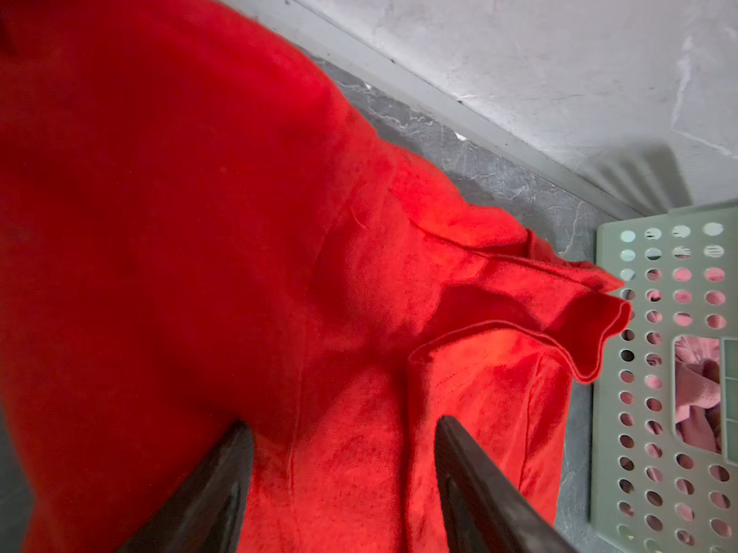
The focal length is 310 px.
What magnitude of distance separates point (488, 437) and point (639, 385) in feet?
0.558

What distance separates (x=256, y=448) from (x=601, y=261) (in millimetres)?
300

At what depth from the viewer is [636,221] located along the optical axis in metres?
0.263

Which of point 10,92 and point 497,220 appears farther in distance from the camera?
point 497,220

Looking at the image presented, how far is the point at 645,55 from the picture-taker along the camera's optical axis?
16.1 centimetres

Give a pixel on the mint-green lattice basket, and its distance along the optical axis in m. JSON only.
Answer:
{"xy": [668, 383], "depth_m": 0.239}

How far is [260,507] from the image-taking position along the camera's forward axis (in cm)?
9.5

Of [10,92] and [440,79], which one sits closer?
[10,92]

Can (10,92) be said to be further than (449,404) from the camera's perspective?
No

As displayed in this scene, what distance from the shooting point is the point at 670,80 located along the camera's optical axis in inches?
7.06

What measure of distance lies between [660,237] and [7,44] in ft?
1.162

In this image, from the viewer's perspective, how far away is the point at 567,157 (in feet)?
0.892

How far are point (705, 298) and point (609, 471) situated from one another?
0.137 m

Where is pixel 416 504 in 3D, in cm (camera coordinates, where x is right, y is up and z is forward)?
(1.8, -8.3, 12.6)

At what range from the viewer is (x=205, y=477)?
0.065 meters

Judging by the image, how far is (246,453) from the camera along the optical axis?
85mm

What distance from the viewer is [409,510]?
0.406 feet

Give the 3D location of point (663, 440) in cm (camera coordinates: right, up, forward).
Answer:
(20.4, -10.7, 23.9)
